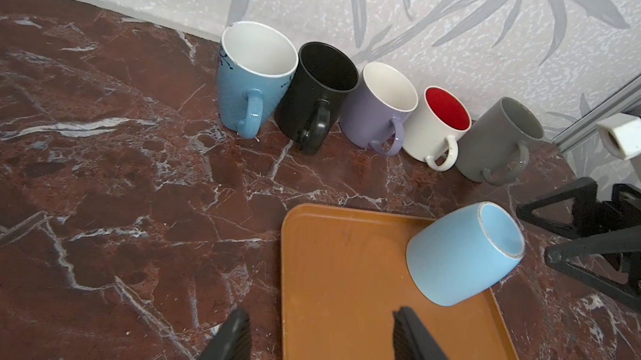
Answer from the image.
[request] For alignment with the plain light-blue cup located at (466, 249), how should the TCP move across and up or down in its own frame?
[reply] Right 14.6 centimeters; down 13.9 centimeters
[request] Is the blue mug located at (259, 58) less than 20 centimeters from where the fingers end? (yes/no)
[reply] No
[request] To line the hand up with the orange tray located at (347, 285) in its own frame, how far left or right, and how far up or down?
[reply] Right 2.9 centimeters; down 18.1 centimeters
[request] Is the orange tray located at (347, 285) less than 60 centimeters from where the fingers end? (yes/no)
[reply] Yes
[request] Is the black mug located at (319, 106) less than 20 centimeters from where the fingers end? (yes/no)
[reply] No
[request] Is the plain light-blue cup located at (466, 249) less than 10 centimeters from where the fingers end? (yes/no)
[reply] No
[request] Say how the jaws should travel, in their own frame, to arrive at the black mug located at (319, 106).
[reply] Right 0.1 centimeters; down 3.6 centimeters; forward 27.7 centimeters
